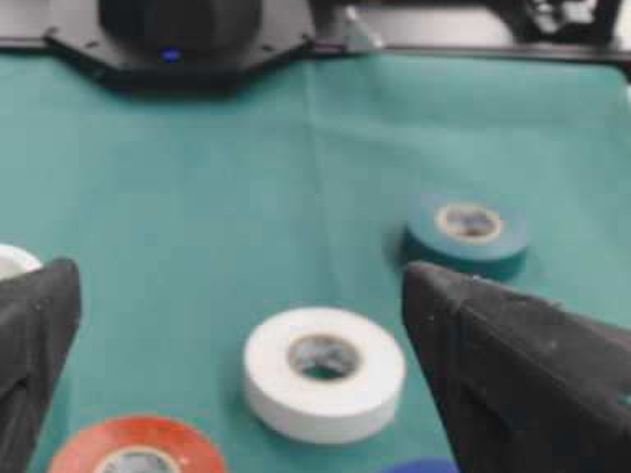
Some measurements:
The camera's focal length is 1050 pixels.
Which of these is closer to the viewer: the white roll at pixel x=321, y=371 or pixel x=529, y=174? Tell me briefly.
=> The white roll at pixel x=321, y=371.
Which is the closer of the two, pixel x=142, y=470 or pixel x=546, y=398? Tell me briefly.
=> Should be pixel x=546, y=398.
In the actual world, pixel x=480, y=220 is how far from pixel x=332, y=158? Give it in cm. Answer in a sentence.
=> It comes to 13cm.
What's the depth to pixel x=388, y=301? Give it in cm. Answer in a sentence.
=> I'd estimate 58cm.
Estimate how far from the lens pixel x=332, y=158 is. Give it in cm. Tell me briefly.
=> Somewhere near 71cm.
Pixel x=585, y=304 closer than 30cm to the lens?
=> No.
